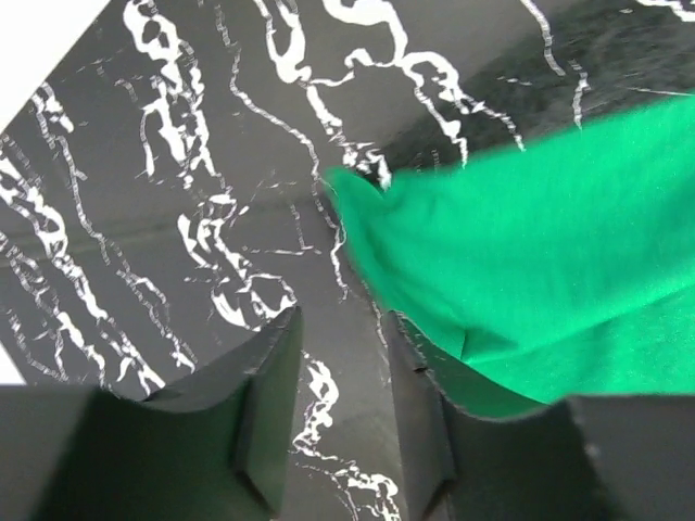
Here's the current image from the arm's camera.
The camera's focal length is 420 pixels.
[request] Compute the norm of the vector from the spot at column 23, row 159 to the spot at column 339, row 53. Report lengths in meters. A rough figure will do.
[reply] Around 0.24m.
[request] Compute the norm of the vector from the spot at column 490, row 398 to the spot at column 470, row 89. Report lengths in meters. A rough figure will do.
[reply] Around 0.17m.
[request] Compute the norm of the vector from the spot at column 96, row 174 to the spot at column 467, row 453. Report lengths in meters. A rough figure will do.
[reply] Around 0.30m.
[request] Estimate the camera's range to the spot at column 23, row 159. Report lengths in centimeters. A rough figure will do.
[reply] Depth: 30cm.
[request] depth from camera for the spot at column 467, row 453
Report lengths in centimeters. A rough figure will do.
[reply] I'd say 5cm.
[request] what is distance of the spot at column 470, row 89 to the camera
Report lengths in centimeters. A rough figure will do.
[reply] About 20cm from the camera.
